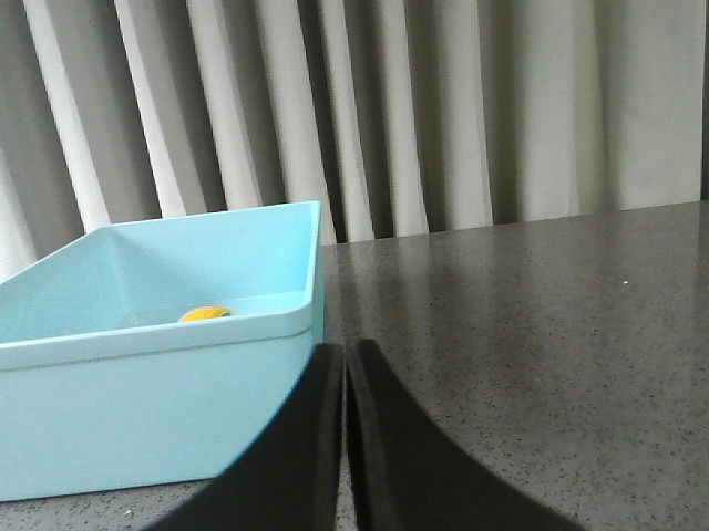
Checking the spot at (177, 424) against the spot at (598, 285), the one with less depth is the spot at (177, 424).
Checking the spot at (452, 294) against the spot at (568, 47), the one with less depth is the spot at (452, 294).
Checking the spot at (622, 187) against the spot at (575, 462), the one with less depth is the spot at (575, 462).
